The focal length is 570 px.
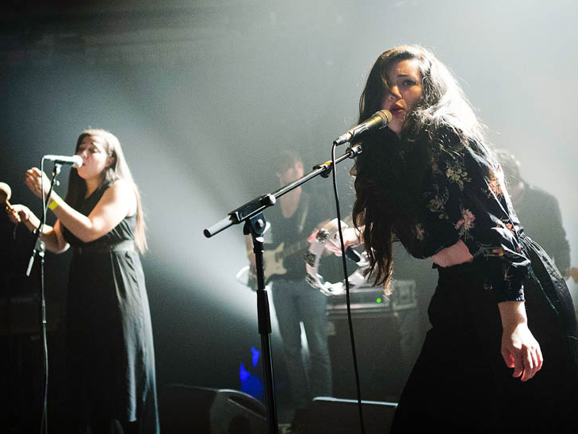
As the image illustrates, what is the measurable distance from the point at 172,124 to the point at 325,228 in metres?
2.20

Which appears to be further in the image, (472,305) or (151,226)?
(151,226)

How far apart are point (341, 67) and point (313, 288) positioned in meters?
1.43

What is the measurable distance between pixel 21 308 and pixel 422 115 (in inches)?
117

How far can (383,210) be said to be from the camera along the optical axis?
1.78 metres

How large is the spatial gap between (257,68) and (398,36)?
96 centimetres

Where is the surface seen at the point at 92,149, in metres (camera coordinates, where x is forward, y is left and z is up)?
(3.57, 1.24, 0.42)

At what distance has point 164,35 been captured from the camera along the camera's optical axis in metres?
3.92

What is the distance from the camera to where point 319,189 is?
12.2ft

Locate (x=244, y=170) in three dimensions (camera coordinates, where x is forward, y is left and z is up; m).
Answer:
(3.94, 0.31, 0.32)

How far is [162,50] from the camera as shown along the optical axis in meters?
3.95

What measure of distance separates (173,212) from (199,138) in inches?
21.5

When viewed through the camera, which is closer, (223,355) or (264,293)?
(264,293)

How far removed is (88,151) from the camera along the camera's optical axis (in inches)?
140

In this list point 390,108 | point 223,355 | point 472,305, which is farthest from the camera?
point 223,355

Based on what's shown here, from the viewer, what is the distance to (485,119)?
10.9ft

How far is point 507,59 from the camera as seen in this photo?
330 cm

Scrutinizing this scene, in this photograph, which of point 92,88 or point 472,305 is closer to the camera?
point 472,305

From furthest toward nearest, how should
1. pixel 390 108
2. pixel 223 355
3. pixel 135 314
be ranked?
pixel 223 355 → pixel 135 314 → pixel 390 108

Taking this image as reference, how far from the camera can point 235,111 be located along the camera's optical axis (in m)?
3.89

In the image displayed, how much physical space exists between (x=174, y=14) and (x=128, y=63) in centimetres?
47

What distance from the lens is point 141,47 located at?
12.9 ft

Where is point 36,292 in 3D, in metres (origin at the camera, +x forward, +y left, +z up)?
(3.70, 1.64, -0.49)
